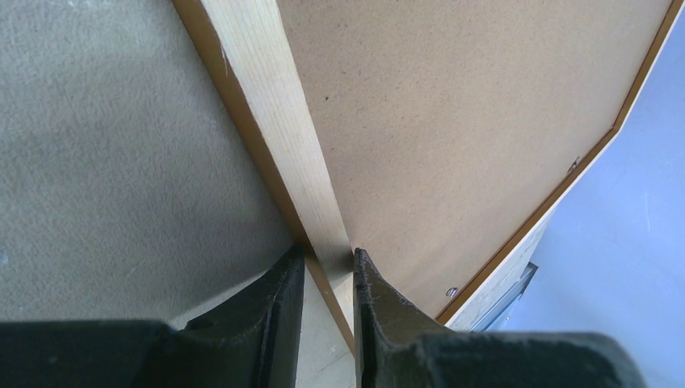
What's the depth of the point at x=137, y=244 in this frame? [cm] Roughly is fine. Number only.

10

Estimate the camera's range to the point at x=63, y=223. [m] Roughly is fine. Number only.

0.08

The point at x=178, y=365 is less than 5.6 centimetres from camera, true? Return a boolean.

True

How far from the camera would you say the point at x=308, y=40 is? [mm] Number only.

97

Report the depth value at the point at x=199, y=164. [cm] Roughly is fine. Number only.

10

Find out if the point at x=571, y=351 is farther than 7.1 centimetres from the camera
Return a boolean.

False

